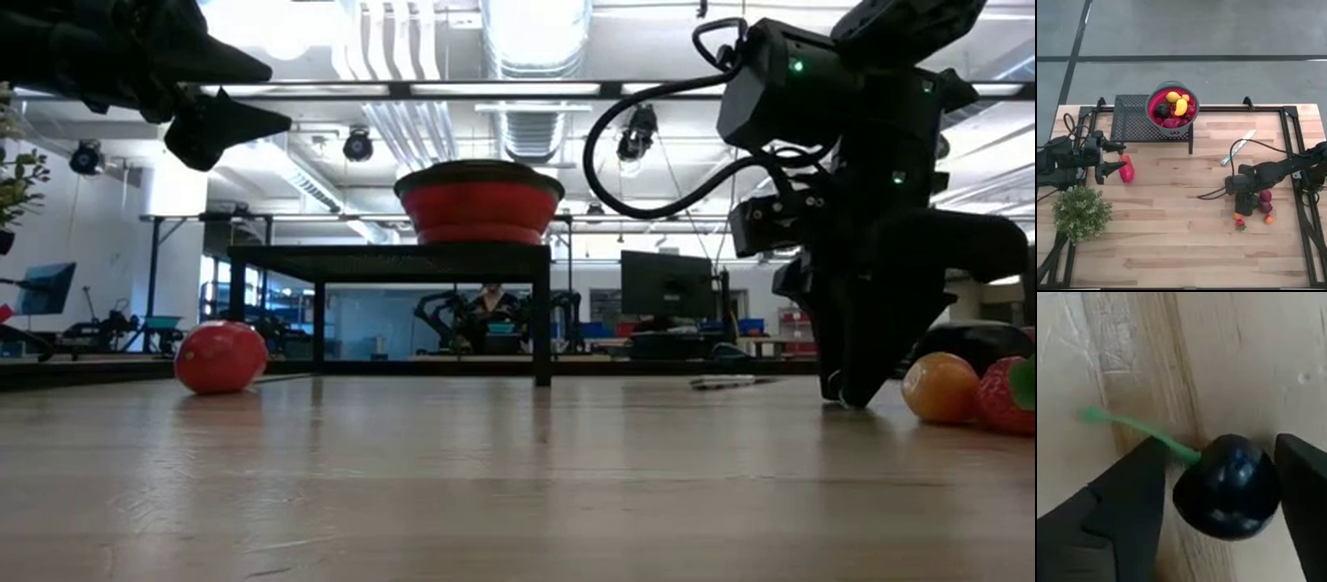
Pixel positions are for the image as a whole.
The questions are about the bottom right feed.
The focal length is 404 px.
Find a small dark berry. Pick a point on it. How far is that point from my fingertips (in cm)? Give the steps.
Where the fingertips would meet: pixel (1229, 457), depth ≈ 10.9 cm
Small dark berry: pixel (1227, 488), depth ≈ 9.4 cm
Ahead = object depth - fingertip depth = 9.4 - 10.9 = -1.5 cm
Right of the fingertips ≈ -0.2 cm
Down from the fingertips ≈ 0.5 cm
Straight-line distance = √(ahead² + right² + down²) = √((-1.5)² + (-0.2)² + 0.5²) = 1.6 cm
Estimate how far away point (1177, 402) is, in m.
0.108
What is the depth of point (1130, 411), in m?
0.108
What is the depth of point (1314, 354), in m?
0.106
